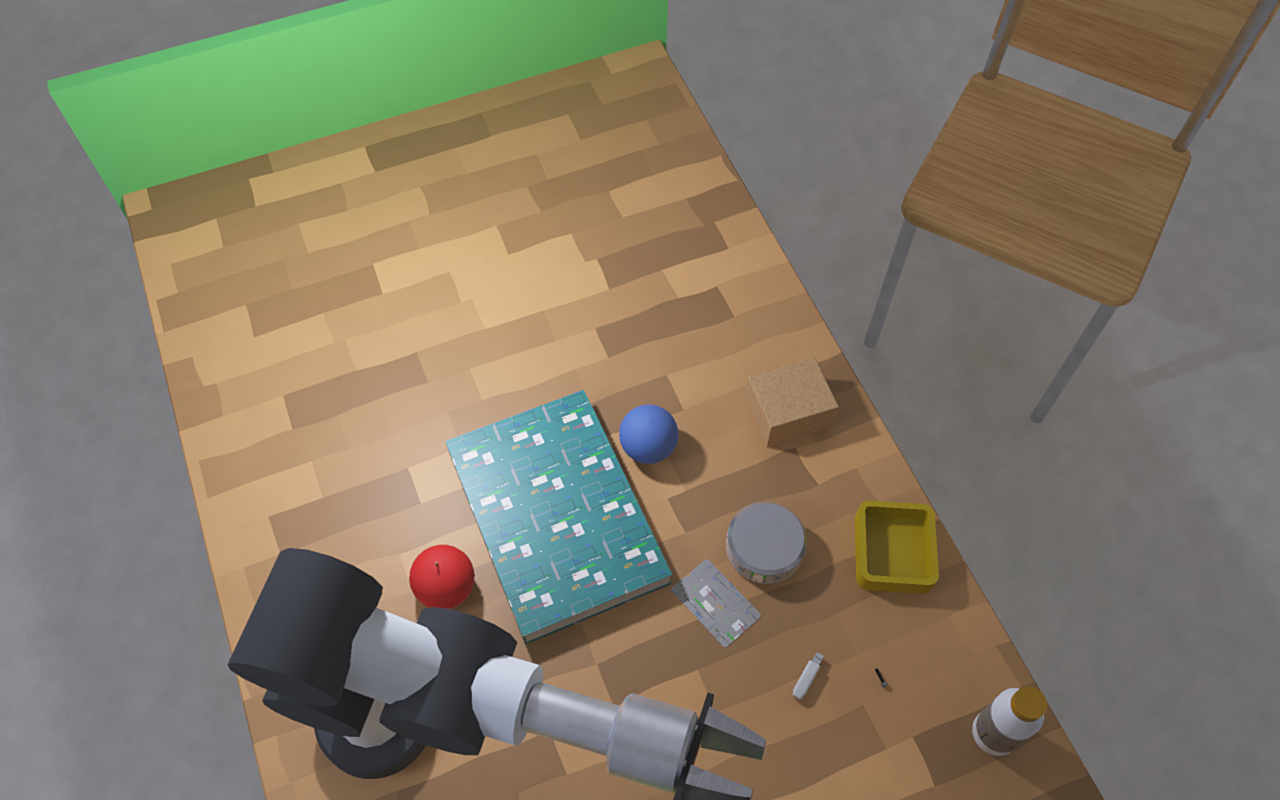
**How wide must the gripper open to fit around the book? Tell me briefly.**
Probably around 16.7 cm.

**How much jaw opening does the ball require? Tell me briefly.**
About 6.4 cm.

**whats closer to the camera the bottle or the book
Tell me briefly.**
The bottle, I think.

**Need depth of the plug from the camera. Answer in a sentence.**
The camera is 116.0 cm from the plug.

